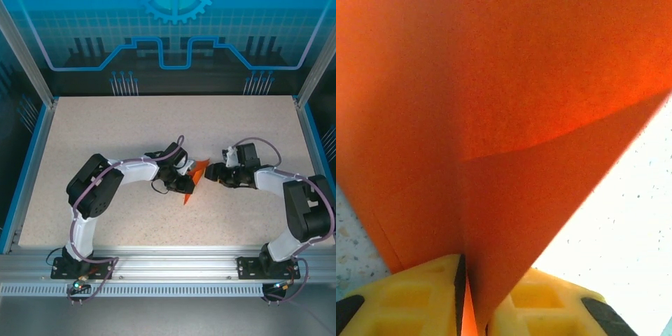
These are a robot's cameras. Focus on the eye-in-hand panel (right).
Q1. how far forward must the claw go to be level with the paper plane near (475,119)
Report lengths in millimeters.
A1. Approx. 9 millimeters.

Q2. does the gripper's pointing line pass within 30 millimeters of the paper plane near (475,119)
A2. No

